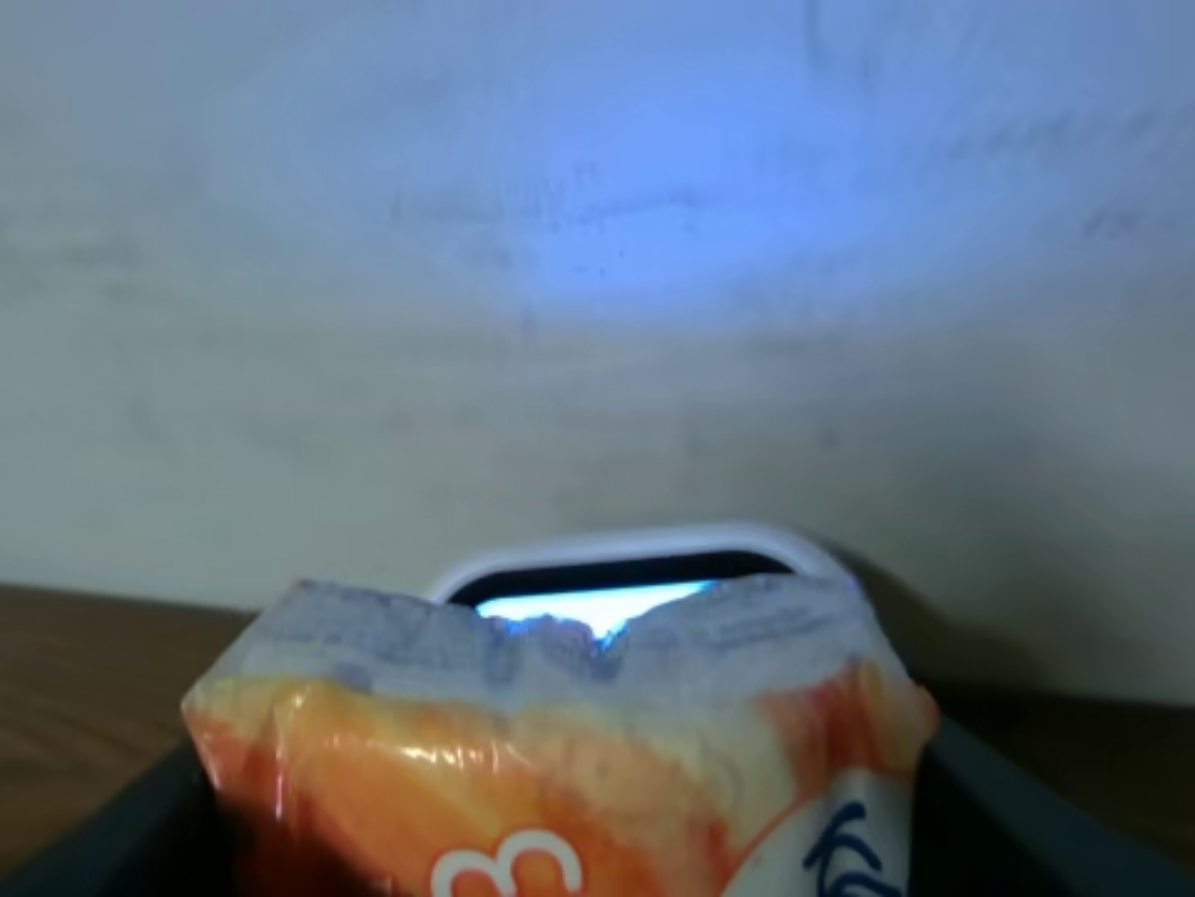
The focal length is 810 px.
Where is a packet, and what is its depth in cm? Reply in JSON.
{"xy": [459, 756], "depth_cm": 6.3}
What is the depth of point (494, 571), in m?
0.158
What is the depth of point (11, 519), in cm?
30.1
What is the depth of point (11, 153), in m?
0.185
